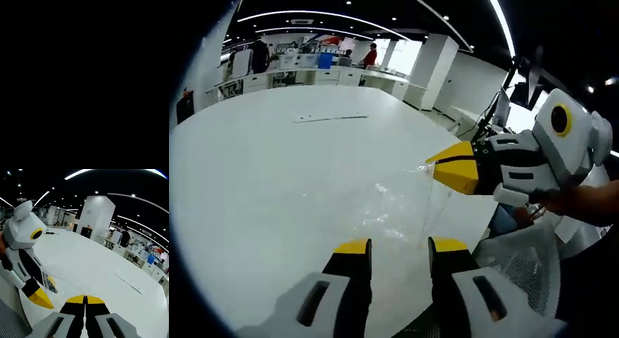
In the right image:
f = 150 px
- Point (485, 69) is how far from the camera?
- 3257 millimetres
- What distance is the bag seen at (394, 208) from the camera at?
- 285 millimetres
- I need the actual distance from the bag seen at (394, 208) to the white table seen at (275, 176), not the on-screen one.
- 261 millimetres
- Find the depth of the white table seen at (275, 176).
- 232 millimetres
